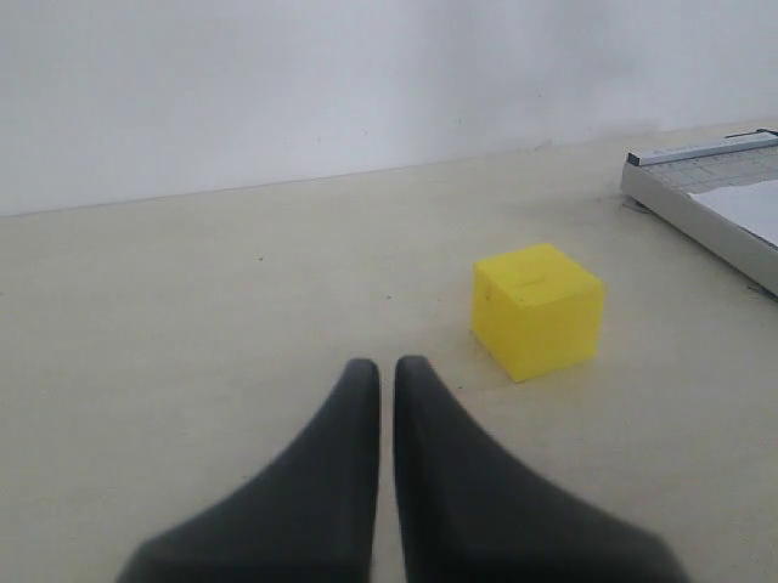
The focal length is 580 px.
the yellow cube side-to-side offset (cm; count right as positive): +10.0
